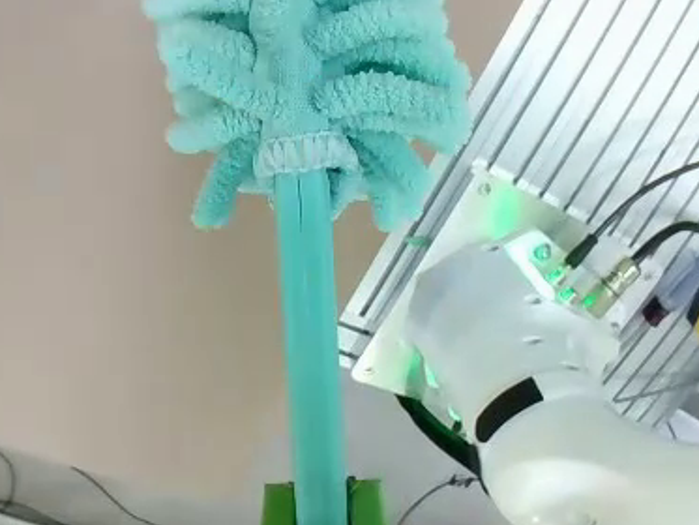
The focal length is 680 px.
- estimated depth of the spot at pixel (23, 349) (inches): 17.2
- the spot at pixel (529, 420) depth from viewpoint (inches): 17.1
- Distance (the spot at pixel (535, 338), the spot at pixel (401, 250)) (inches): 6.0
- the spot at pixel (529, 420) to the spot at pixel (137, 57) straight line (inches): 13.0
- distance from camera to the spot at pixel (130, 17) (inches): 13.6
- distant one of the spot at pixel (401, 250), the spot at pixel (535, 338): spot at pixel (401, 250)
- dist the spot at pixel (2, 507) to the spot at pixel (130, 17) (inches): 69.5
- shallower of the spot at pixel (137, 57) and the spot at pixel (2, 507): spot at pixel (137, 57)
